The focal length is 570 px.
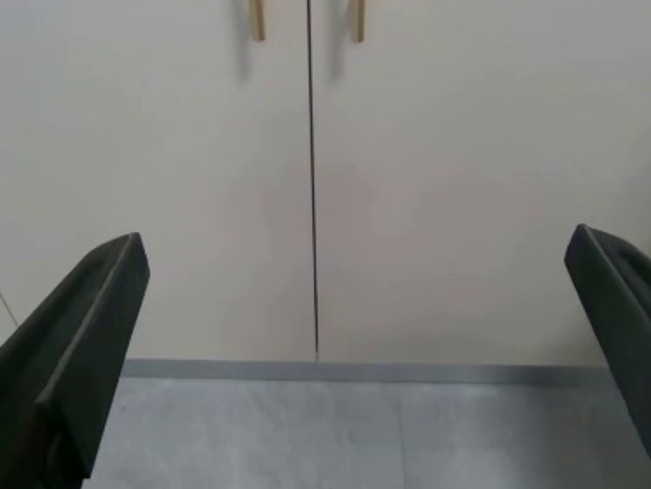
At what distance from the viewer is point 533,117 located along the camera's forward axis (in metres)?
0.499

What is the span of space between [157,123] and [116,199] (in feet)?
0.320

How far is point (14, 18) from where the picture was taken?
17.25 inches

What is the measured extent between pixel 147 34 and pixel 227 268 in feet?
0.817

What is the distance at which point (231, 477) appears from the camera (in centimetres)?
68.7

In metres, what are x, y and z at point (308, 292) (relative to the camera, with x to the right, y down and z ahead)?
(-0.019, 0.054, 0.628)

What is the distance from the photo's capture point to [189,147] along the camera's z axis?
1.677ft

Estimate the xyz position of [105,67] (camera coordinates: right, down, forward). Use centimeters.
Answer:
(-18.0, -14.4, 46.4)

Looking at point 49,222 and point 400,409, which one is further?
point 400,409

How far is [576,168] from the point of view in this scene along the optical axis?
532mm

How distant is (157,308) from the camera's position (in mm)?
641

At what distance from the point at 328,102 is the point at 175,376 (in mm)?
479

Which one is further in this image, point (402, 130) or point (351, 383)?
point (351, 383)

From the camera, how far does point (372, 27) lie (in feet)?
1.468

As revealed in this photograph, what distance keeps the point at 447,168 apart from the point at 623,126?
0.516 feet

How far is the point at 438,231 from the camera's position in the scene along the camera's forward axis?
57.6 centimetres

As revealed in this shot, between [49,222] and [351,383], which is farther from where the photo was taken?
[351,383]
